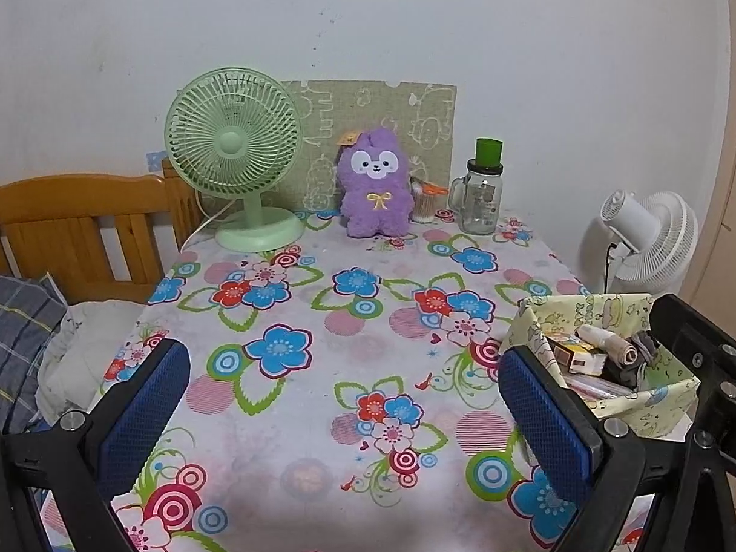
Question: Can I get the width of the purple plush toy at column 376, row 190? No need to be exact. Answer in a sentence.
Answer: I'd estimate 0.13 meters.

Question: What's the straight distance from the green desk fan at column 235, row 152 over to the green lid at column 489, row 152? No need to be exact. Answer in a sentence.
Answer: I'd say 0.45 meters.

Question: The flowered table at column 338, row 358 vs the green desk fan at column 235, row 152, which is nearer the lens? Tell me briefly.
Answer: Looks like the flowered table.

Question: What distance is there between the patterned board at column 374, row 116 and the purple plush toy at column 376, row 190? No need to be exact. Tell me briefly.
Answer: Approximately 0.18 meters.

